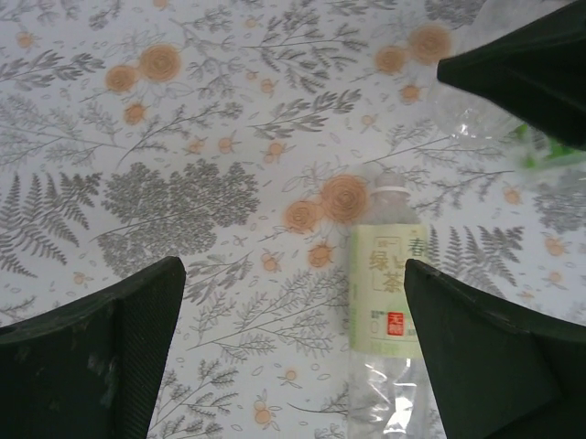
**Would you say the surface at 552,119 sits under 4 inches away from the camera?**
No.

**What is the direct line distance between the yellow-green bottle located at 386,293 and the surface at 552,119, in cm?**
Approx. 14.9 centimetres.

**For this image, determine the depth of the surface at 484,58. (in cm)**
Approx. 16.7 centimetres.

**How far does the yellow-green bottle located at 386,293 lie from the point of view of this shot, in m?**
Approx. 0.265 metres.

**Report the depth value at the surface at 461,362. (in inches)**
Approx. 3.8 inches.

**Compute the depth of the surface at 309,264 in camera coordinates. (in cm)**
Approx. 32.3 centimetres.

